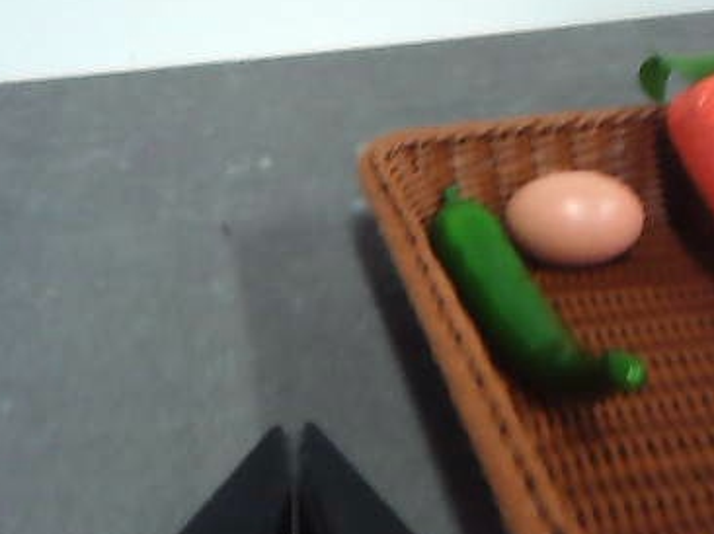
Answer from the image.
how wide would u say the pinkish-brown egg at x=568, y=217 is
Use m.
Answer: 0.041 metres.
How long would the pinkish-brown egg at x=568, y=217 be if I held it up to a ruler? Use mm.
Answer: 58 millimetres.
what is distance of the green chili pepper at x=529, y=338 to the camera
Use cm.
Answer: 32.5 centimetres.
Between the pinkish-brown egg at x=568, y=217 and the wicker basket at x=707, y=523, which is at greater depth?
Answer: The pinkish-brown egg.
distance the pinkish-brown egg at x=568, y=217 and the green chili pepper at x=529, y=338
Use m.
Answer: 0.082 metres.
